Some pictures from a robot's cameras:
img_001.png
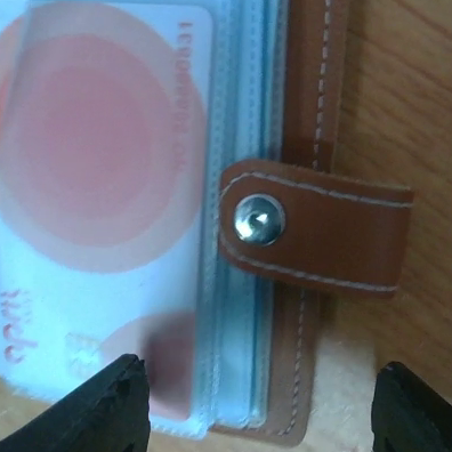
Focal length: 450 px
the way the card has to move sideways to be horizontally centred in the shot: right.
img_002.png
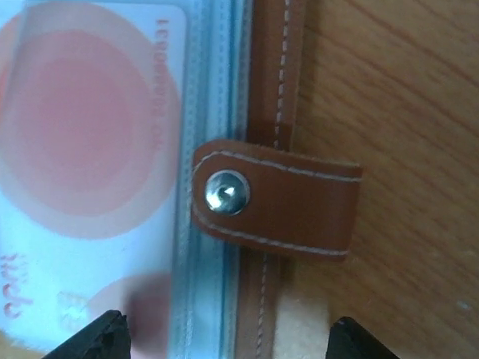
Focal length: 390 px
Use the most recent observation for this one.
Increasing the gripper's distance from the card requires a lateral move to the right.
